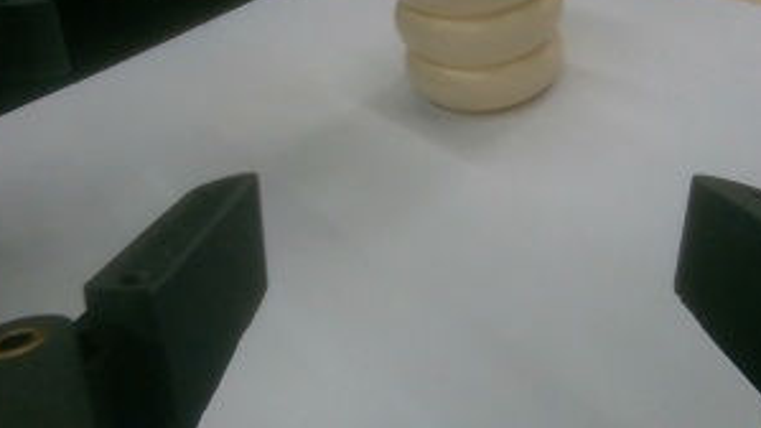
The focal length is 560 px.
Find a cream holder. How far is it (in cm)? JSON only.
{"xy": [477, 16], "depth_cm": 30.2}
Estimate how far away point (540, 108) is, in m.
0.339
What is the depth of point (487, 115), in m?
0.342
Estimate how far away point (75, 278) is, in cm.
29.2
